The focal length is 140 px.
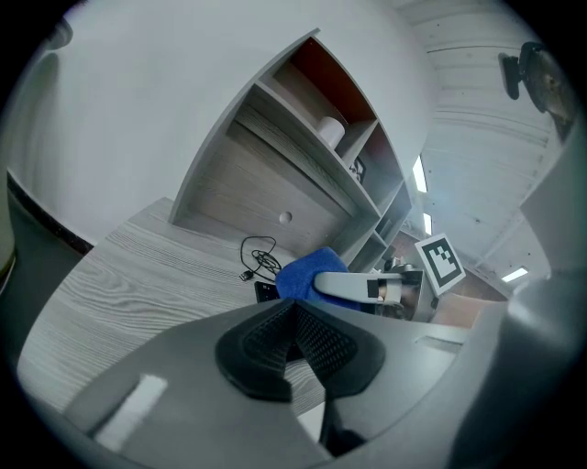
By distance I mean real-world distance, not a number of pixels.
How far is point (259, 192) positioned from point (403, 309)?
0.438m

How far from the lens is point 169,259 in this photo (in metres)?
0.169

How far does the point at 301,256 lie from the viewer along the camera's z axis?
0.592 metres

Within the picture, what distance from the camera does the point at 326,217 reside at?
0.586 m

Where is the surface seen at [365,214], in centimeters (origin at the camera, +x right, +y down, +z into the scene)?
(33.8, -8.4, 59.3)

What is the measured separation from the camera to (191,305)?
0.448 feet

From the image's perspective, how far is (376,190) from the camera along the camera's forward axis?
58.5 centimetres

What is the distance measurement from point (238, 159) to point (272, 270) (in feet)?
1.057

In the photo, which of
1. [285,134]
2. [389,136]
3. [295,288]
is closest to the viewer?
[295,288]

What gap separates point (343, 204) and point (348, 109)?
14.37 inches

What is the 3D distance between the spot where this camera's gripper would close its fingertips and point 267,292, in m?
0.119

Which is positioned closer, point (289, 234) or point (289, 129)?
point (289, 129)

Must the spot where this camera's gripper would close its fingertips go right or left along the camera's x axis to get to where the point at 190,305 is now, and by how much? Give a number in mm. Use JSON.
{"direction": "left", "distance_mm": 134}

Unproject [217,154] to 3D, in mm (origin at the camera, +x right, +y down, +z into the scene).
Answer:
(-204, -215, 320)

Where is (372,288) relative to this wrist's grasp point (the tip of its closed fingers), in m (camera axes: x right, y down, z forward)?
(0.078, 0.006, 0.020)

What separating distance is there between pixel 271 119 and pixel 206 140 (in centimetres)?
19.9

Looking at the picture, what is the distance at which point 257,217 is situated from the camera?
1.502 ft

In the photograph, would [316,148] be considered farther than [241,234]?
No

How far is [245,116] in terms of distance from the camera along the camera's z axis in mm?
292

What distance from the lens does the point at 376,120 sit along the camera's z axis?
0.317 m

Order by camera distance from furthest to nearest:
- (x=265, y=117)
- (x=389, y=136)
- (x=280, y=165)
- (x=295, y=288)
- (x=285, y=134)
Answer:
1. (x=389, y=136)
2. (x=280, y=165)
3. (x=285, y=134)
4. (x=265, y=117)
5. (x=295, y=288)

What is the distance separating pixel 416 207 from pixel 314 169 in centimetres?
437.6

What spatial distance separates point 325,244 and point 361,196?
0.284 metres

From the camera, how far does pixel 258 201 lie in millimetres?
435

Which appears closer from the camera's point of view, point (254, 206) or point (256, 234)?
point (254, 206)

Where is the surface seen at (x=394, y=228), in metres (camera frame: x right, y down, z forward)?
(0.584, -0.024, 0.683)

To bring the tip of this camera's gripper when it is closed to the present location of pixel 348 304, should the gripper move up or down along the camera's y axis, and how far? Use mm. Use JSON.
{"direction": "down", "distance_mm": 33}
